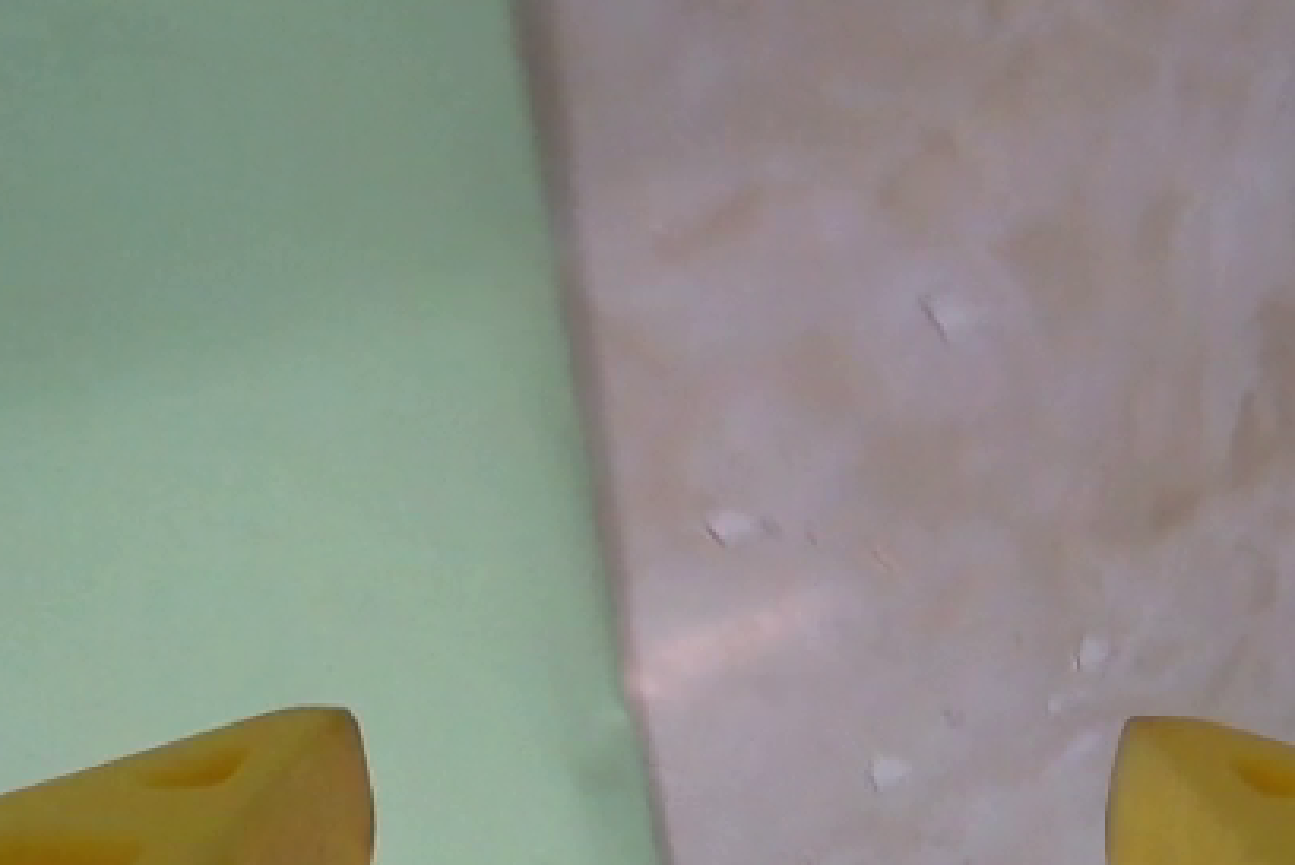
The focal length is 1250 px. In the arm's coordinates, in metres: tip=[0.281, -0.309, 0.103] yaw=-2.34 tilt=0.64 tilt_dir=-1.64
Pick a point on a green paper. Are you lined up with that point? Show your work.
Green paper: pixel (156, 391)
Going straight down, the gripper lands at: (418, 534)
Gap right in the picture ≈ -0.033 m
Gap up in the picture ≈ 0.021 m
Picture right, in the arm's axes = (cos(yaw), sin(yaw)) = (cos(-2.34), sin(-2.34)) = (-0.696, -0.718)
Picture up, in the arm's axes = (-sin(yaw), cos(yaw)) = (0.718, -0.696)
Move = gap right × picture right + gap up × picture up = -0.033 × (-0.696, -0.718) + 0.021 × (0.718, -0.696) = (0.038, 0.009) m
Goal = tip + move = (0.281, -0.309) + (0.038, 0.009) = (0.319, -0.300) m
Distance to move = √(0.038² + 0.009²) = 0.039 m
Lined up (within 0.02 m)? 0.039 ≥ 0.02, so no
